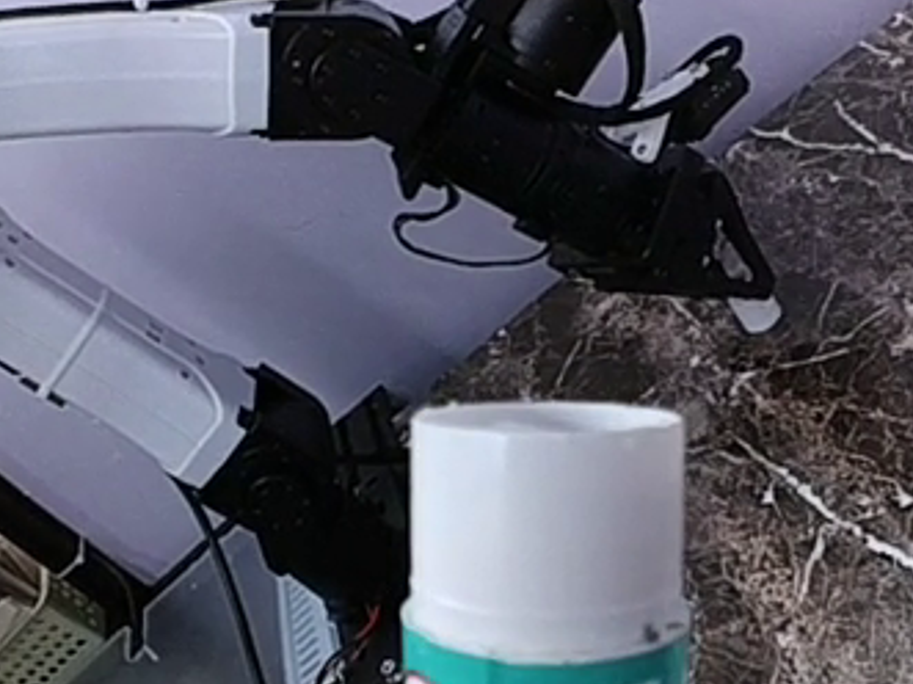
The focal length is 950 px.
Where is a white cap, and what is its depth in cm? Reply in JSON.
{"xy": [547, 506], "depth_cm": 6.4}
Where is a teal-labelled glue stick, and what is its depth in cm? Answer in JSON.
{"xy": [547, 616], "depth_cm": 6.5}
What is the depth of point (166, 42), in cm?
35.7
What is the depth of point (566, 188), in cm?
43.6
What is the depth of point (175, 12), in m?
0.36
